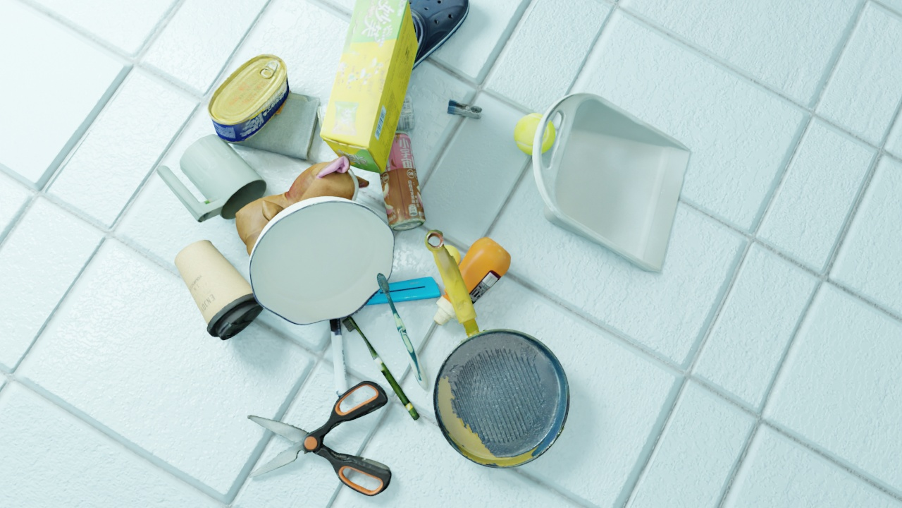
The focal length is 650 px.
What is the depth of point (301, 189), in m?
0.872
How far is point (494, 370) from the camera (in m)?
0.888
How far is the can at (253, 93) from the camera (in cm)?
97.1
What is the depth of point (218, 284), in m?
0.893
